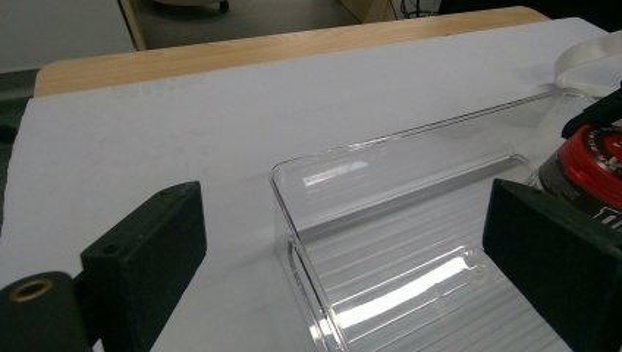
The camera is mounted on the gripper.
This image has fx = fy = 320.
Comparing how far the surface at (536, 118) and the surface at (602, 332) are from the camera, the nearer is the surface at (602, 332).
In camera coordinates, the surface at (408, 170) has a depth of 28.0 cm.
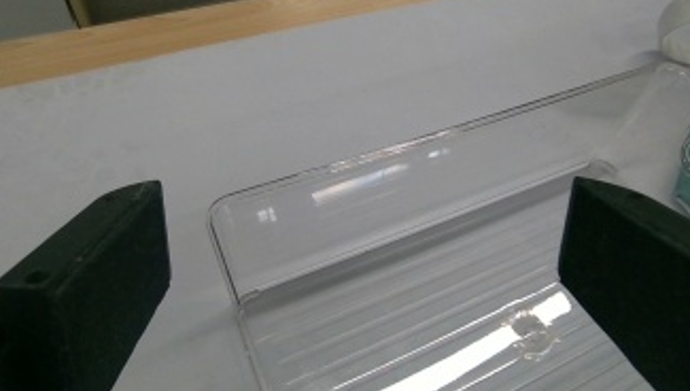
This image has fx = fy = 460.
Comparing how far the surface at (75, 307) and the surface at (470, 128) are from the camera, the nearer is the surface at (75, 307).
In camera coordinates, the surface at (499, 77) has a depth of 35.9 cm.
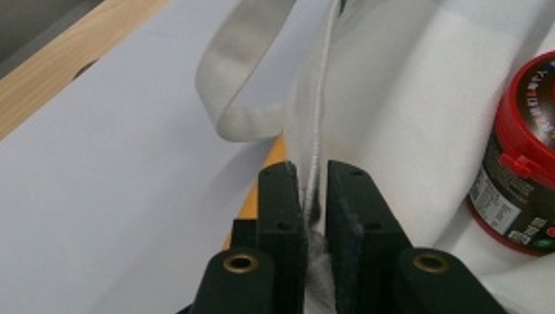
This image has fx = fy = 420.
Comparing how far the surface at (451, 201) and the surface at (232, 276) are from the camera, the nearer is the surface at (232, 276).
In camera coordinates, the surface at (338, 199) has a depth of 9.3 cm.
